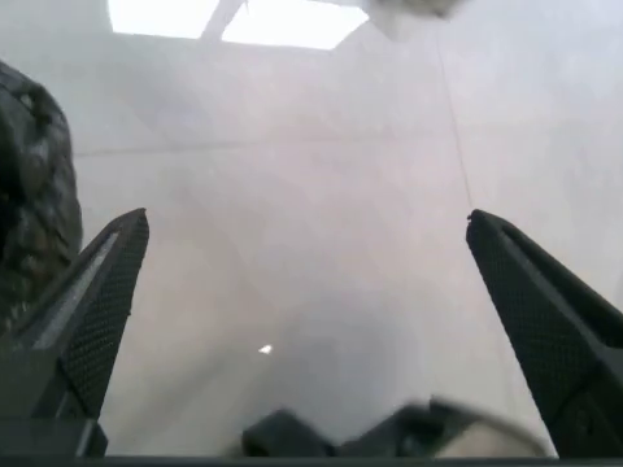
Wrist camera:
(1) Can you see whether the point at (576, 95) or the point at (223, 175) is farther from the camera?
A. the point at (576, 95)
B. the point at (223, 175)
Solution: A. the point at (576, 95)
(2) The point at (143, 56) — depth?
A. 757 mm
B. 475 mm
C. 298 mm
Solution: B. 475 mm
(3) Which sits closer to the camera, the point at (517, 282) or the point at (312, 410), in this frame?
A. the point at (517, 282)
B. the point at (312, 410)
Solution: A. the point at (517, 282)
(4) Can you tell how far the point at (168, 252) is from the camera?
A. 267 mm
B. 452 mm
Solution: B. 452 mm
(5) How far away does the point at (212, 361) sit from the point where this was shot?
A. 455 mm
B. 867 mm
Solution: A. 455 mm
